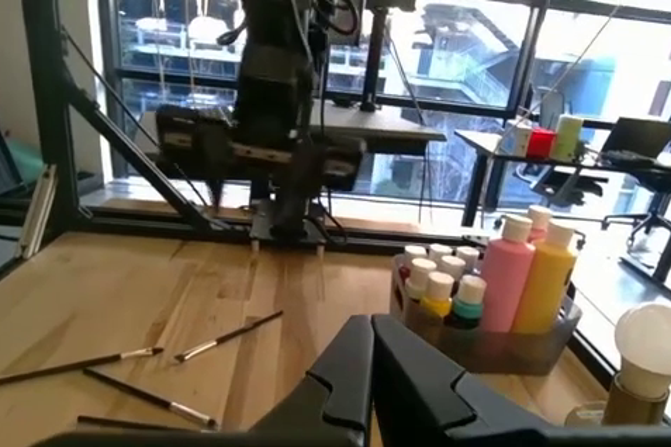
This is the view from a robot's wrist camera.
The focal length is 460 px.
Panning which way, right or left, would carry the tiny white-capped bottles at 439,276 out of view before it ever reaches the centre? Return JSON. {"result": "left"}
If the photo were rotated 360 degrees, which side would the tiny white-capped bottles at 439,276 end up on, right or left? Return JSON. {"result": "right"}
